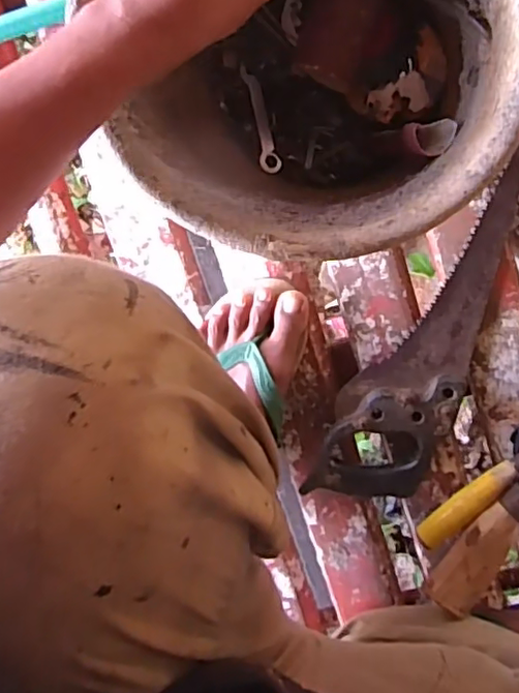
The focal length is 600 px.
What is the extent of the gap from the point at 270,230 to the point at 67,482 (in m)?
0.242

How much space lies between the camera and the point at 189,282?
1.984 ft

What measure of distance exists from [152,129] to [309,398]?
1.001ft

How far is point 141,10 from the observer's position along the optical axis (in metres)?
0.308

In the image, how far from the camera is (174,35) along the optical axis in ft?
1.052

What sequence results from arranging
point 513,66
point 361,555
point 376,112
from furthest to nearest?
point 361,555 > point 376,112 > point 513,66

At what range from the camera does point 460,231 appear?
534mm

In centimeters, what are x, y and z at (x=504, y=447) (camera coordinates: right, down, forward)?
(23.9, 9.6, 58.1)

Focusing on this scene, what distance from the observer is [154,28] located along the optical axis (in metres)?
0.313

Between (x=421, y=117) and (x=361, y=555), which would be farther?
(x=361, y=555)

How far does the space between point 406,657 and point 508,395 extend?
253 mm

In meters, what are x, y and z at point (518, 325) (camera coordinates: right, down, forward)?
(0.246, -0.020, 0.549)

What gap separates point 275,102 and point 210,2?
0.194m

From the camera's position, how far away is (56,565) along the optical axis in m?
0.182

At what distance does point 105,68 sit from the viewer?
1.028 feet

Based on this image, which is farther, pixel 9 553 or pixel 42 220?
pixel 42 220

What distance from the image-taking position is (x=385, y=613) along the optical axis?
2.067ft

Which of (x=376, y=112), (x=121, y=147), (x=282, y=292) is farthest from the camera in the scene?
(x=282, y=292)

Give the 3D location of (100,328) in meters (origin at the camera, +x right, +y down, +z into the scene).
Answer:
(-0.048, -0.007, 0.197)

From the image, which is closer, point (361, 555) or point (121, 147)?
point (121, 147)

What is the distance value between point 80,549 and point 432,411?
0.436 meters

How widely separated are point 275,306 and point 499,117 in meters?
0.287

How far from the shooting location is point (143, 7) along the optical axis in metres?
0.307
